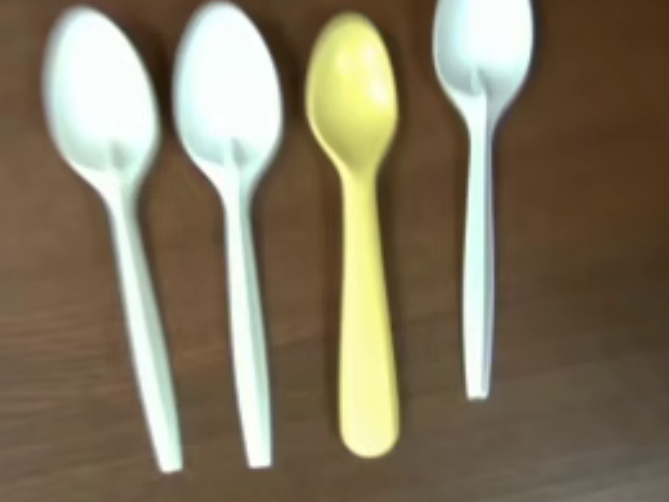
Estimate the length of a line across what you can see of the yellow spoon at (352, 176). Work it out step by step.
Real size ≈ 16.0 cm
Endpoints: (352, 14), (352, 451)
Size in pixels = 451 − 14 = 437 px
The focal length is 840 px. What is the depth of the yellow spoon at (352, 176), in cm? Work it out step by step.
Distance = focal length × real size ÷ size in pixels = 840 × 16.0 ÷ 437 = 30.8 cm
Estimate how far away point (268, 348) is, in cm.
31.1
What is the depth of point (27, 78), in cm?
30.3
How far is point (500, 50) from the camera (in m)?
0.30
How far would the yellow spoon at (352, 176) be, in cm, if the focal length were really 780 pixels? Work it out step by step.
Distance = focal length × real size ÷ size in pixels = 780 × 16.0 ÷ 437 = 28.6 cm
